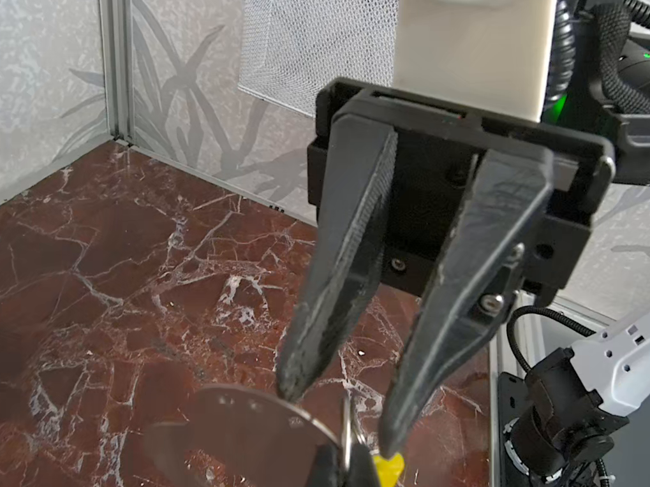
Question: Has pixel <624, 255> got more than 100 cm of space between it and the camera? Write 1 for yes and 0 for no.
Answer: 0

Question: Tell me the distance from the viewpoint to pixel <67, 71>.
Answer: Around 68.8 cm.

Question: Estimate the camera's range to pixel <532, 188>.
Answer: The camera is 11.7 cm from pixel <532, 188>.

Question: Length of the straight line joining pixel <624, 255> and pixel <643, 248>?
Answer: Roughly 2.9 cm.

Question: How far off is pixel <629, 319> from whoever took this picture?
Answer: Maybe 40.5 cm.

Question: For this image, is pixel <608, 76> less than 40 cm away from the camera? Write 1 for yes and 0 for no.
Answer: 1

